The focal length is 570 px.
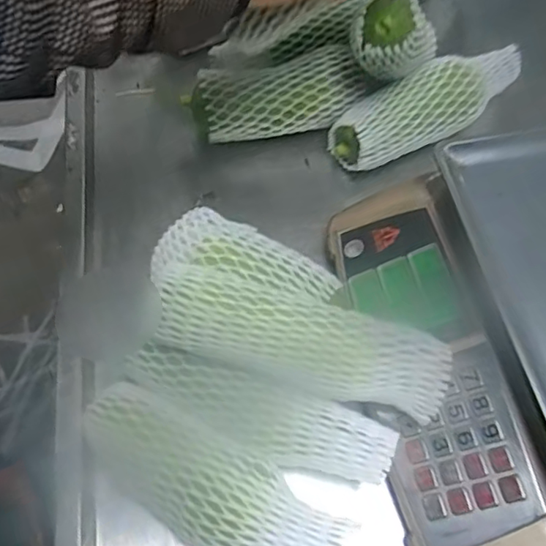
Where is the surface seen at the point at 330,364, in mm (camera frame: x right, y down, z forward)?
(43, 67, 421)

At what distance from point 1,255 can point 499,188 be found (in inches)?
52.75

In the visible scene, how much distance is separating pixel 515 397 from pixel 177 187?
1.317 ft

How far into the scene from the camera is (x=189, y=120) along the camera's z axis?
66.1 centimetres

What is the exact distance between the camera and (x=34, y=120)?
5.362 feet

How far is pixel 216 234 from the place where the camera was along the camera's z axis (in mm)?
507

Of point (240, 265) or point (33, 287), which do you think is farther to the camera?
point (33, 287)

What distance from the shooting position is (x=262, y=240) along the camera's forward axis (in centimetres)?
50.5

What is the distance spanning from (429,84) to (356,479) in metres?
0.390

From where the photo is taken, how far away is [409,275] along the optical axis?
1.656 feet

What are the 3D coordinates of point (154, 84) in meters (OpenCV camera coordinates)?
(-0.142, -0.225, 0.680)

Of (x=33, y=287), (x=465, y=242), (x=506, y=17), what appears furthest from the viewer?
(x=33, y=287)

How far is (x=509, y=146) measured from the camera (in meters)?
0.490

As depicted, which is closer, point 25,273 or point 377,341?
point 377,341

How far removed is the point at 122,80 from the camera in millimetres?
695

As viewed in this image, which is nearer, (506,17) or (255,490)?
(255,490)

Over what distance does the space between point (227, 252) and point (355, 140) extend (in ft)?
0.617

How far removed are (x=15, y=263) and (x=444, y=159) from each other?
4.082ft

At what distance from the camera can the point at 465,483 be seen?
1.387ft

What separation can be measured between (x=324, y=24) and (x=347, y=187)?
183 millimetres

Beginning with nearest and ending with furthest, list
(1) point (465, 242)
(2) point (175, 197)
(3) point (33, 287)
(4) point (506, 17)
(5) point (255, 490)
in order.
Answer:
1. (5) point (255, 490)
2. (1) point (465, 242)
3. (2) point (175, 197)
4. (4) point (506, 17)
5. (3) point (33, 287)

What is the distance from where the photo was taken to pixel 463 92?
0.577m

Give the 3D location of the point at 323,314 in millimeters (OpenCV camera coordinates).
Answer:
(38, 31, 432)
